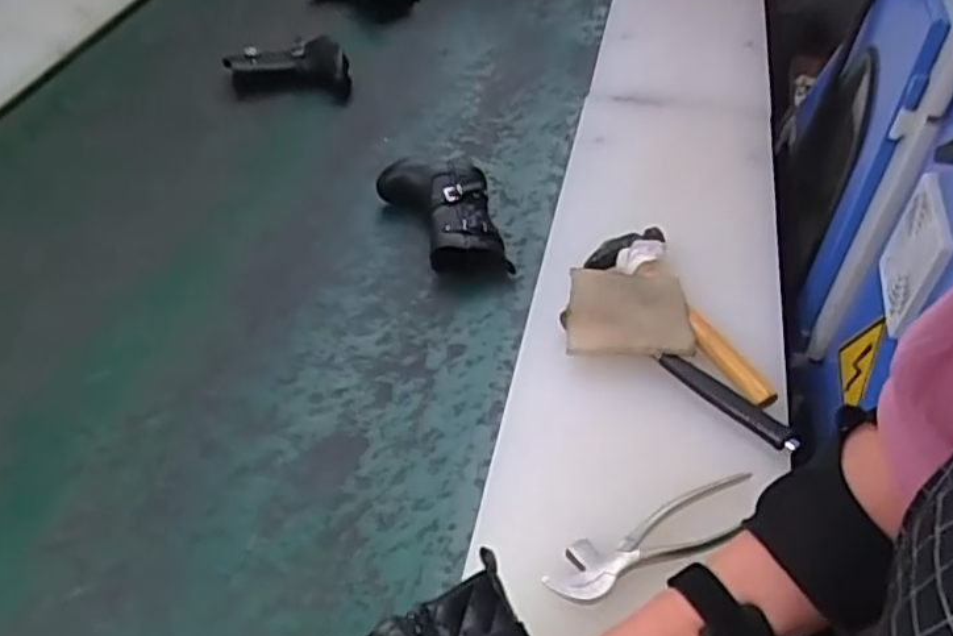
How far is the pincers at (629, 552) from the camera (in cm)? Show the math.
Edge pixels: (566, 560), (752, 474)
Actual span ≈ 15.7 cm
Apparent span = √((752 - 566)² + (560 - 474)²) = 205 px
Focal length ≈ 760 px
Distance = focal length · actual span / apparent span = 760 · 15.7 / 205 = 58.2 cm
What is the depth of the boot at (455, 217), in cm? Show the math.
Edge pixels: (379, 174), (515, 273)
Actual span ≈ 20.2 cm
Apparent span = √((515 - 379)² + (273 - 174)²) = 168 px
Distance = focal length · actual span / apparent span = 760 · 20.2 / 168 = 91.4 cm
